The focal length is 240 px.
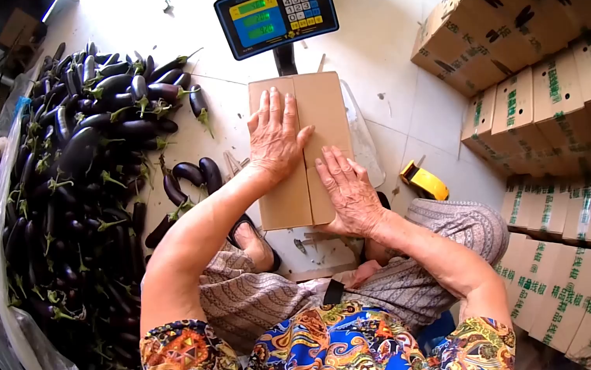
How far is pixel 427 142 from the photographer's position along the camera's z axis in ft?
2.38

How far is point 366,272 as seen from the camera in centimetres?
54.6

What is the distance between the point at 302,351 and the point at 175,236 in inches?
9.09

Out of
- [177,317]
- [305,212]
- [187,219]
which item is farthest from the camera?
[305,212]

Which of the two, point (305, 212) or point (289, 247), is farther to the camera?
point (289, 247)

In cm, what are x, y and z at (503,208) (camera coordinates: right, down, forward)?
(87.1, 10.0, 71.5)

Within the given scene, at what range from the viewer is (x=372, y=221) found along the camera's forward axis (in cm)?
37.5

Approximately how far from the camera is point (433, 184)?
621mm

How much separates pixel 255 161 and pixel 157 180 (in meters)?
0.53

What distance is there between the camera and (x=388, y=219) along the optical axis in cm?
37.1

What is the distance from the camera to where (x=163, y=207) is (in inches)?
28.87

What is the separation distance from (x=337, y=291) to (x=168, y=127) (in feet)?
2.25

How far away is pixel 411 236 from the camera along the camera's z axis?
332 mm

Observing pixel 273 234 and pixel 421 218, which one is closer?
pixel 421 218

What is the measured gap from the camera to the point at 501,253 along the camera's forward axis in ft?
0.91

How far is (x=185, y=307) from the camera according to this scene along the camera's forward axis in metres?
0.22

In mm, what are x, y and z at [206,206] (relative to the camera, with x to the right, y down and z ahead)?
(-118, 29, 303)

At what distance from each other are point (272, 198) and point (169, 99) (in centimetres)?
51.3

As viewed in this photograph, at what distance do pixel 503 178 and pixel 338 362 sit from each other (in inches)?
37.28

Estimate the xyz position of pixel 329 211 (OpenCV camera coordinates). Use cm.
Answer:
(6.0, 4.7, 42.3)

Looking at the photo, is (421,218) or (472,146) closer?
(421,218)

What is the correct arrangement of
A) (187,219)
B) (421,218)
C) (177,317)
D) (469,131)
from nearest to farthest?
(177,317) → (187,219) → (421,218) → (469,131)

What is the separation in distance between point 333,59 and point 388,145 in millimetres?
351
